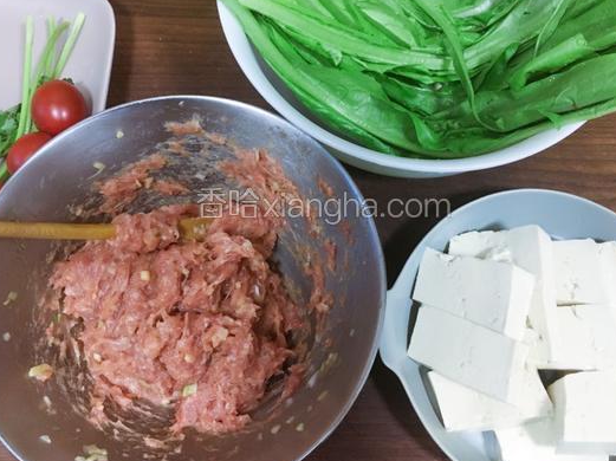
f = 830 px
Operator: distance camera the raw ground meat
(in m)
Robot: 0.425 meters or so.
Operator: depth from camera for the red tomato at (58,106)
(in m)
Robot: It's about 0.458 meters away.
Operator: Between the point at (21,101) and the red tomato at (58,106), what's the distance? (in m)
Robot: About 0.056 meters.
Operator: From the camera's point of view, is the point at (21,101) or the point at (519,130) farther away?
Robot: It's the point at (21,101).
Operator: Depth estimate for the point at (47,358), please. (in m)
Robot: 0.404 meters.
